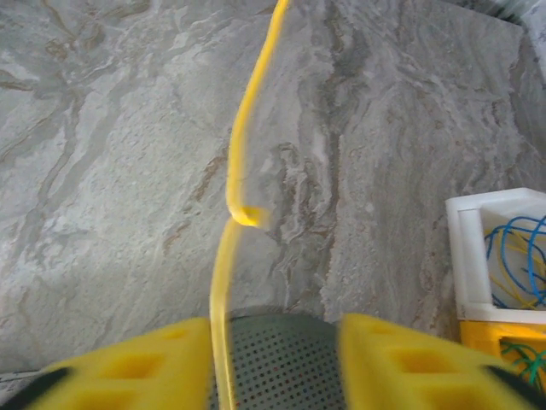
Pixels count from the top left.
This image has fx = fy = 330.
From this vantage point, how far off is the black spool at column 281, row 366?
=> Approx. 8.1 inches.
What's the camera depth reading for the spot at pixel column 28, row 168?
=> Approx. 10.3 inches.
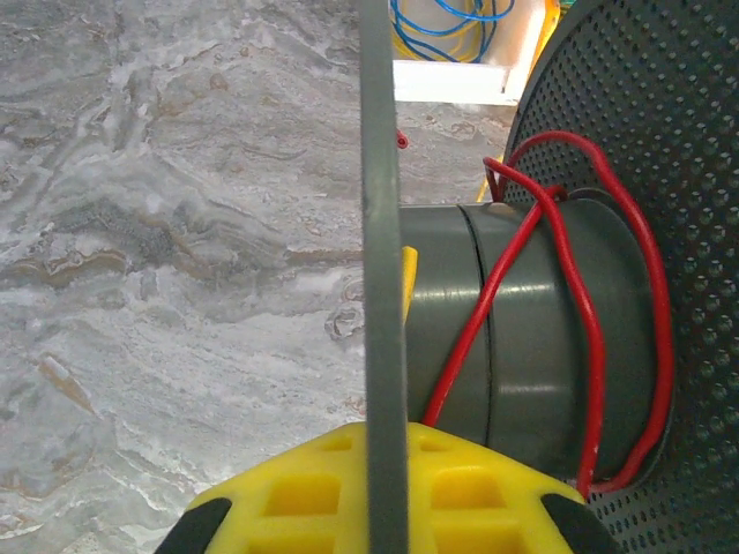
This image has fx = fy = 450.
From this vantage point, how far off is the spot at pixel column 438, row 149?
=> Approx. 14.7 inches.
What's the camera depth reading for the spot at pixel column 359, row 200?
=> Approx. 14.1 inches.
